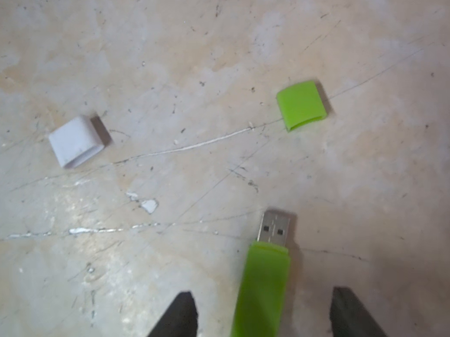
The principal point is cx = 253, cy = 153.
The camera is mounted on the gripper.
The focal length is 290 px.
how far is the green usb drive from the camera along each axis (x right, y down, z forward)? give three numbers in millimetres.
(0, 57, 118)

